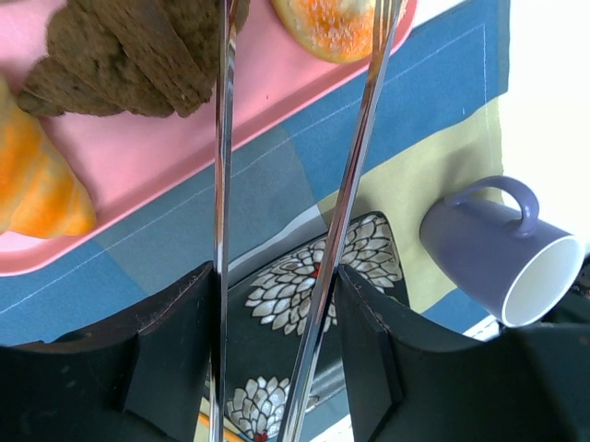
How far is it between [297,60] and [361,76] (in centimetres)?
4.8

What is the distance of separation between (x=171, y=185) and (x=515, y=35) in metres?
0.277

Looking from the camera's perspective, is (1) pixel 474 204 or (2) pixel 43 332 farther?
(1) pixel 474 204

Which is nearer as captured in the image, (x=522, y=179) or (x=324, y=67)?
(x=324, y=67)

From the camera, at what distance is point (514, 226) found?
0.254m

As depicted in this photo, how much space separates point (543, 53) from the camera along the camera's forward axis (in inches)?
11.45

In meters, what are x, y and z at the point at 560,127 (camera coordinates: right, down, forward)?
(0.261, -0.096, 0.344)

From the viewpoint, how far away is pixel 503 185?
0.247 meters

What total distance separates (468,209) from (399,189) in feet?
0.195

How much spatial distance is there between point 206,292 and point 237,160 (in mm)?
120

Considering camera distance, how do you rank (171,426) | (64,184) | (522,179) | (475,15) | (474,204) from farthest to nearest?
(522,179) > (474,204) > (475,15) > (64,184) > (171,426)

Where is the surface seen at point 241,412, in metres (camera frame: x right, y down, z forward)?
(-0.045, 0.171, 0.328)

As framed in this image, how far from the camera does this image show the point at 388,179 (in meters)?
0.289

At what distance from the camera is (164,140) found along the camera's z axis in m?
0.205

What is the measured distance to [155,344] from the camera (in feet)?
0.268

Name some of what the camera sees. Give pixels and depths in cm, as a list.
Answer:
- bread (335, 22): 18.6 cm
- dark brown pastry (129, 46): 14.8 cm
- golden croissant (32, 190): 16.0 cm
- pink tray (157, 152): 20.7 cm

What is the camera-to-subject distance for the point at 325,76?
224 mm

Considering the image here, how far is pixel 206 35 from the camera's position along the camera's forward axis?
167mm
